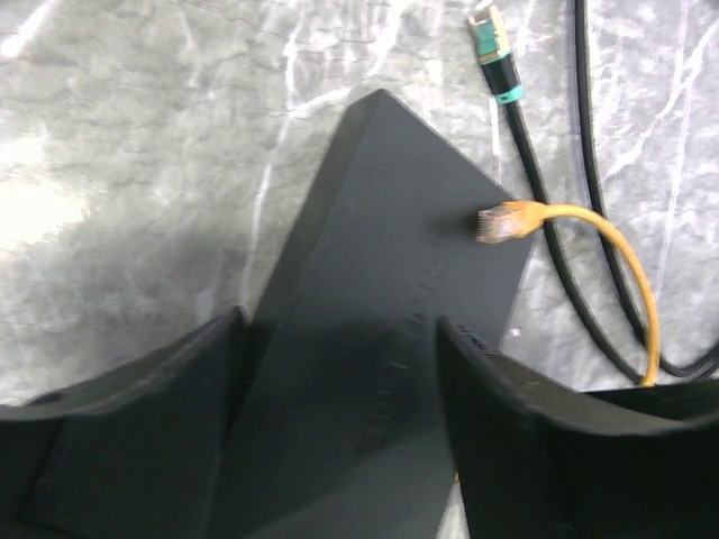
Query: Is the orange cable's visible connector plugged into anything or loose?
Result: Loose, not plugged in
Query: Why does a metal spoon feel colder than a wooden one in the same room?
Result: Metal conducts heat away from your hand faster than wood does.
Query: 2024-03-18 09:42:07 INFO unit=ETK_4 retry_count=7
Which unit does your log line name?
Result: ETK_4
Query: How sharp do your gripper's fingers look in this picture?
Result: They look blurry and out of focus.
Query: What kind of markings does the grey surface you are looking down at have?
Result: Pale streaks and mottled veining
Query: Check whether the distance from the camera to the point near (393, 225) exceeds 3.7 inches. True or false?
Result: true
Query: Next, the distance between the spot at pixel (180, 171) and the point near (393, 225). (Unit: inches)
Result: 3
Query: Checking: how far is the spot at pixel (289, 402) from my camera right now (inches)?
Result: 5
